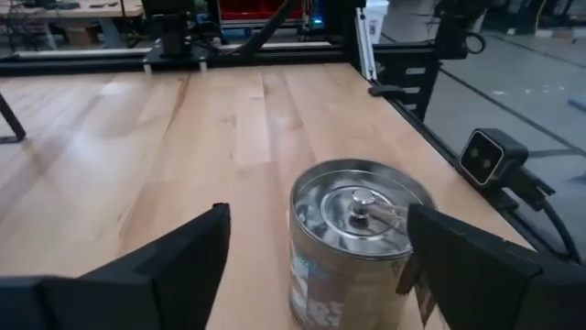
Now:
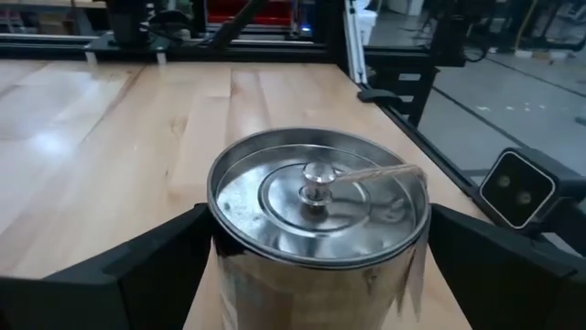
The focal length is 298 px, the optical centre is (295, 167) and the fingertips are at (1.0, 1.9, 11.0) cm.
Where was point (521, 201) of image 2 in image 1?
[484, 165]
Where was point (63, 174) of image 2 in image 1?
[160, 159]
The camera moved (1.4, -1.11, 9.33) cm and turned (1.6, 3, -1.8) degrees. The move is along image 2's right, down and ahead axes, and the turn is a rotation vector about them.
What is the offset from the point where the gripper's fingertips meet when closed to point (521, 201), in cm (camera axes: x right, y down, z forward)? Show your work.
Same point in image 1: (484, 165)
Lens distortion: small
Without the rotation = (484, 165) rotated by (-1.6, -3, 1.8) degrees = (463, 179)
Shift in x = 463 - 521 = -58 px
Pixels from centre = 463 - 295 = 168 px
Depth = (focal length × move right - pixels from centre × move ahead) / shift = (298 × 1.4 - 168 × 9.33) / (-58) = (417.2 - 1567.44) / (-58) = -1150.24 / (-58) = 19.8 cm
Right of the camera ≈ 15.2 cm
Down from the camera ≈ 2.2 cm
Offset = (right, down, depth) - fingertips = (15.2, 2.2, 19.8) - (1.0, 1.9, 11.0) = (14.2, 0.3, 8.8) cm
If I closed now, would that point be between the fingertips? no
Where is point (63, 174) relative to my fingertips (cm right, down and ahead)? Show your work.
Same point in image 1: (160, 159)
Lens distortion: small
Without the rotation = (160, 159) rotated by (-1.6, -3, 1.8) degrees = (141, 163)
Shift in x = 141 - 63 = 78 px
Pixels from centre = 141 - 295 = -154 px
Depth = (focal length × move right - pixels from centre × move ahead) / shift = (298 × 1.4 - (-154) × 9.33) / 78 = (417.2 - (-1436.82)) / 78 = 1854.02 / 78 = 23.8 cm
Right of the camera ≈ -18.8 cm
Down from the camera ≈ 0.5 cm
Offset = (right, down, depth) - fingertips = (-18.8, 0.5, 23.8) - (1.0, 1.9, 11.0) = (-19.8, -1.4, 12.8) cm
If I closed now, would that point be between the fingertips? no
